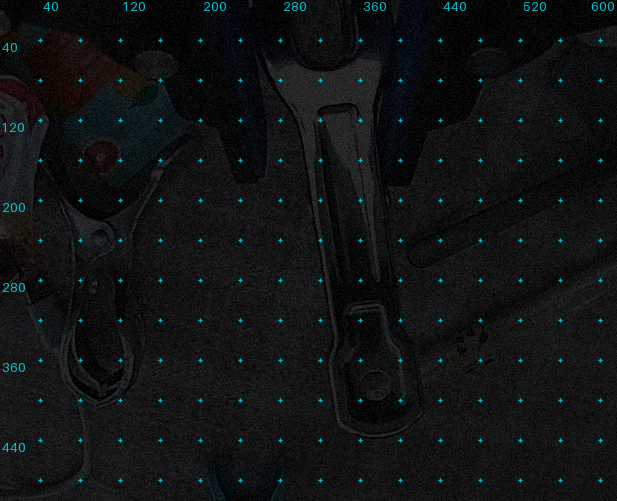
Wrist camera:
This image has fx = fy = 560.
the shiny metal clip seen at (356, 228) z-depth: 10.9 cm
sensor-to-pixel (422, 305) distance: 18.2 cm
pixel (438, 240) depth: 17.5 cm
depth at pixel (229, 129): 10.1 cm
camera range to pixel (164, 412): 18.3 cm
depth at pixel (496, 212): 17.4 cm
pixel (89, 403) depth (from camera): 17.6 cm
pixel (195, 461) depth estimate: 19.1 cm
